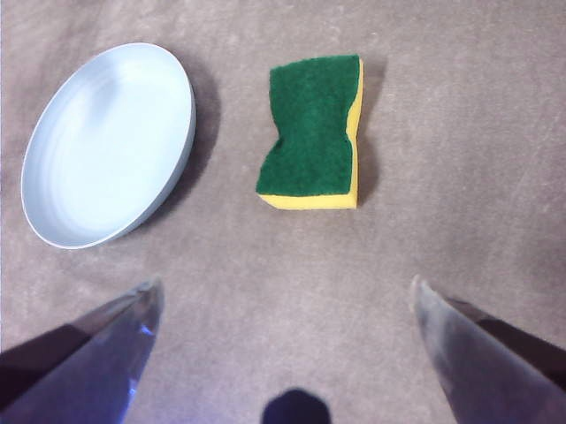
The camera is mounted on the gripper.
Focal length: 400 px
Which way must you shift to be aligned with the sponge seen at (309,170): left or right?
right
With 40 centimetres more along my pointing direction, would I still be short of the plate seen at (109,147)?
no
right of the claw: the plate?
no
How far in front of the end effector tip, along its axis, is the sponge in centimeters? A rough figure will do. Spell it out.
thirteen centimetres
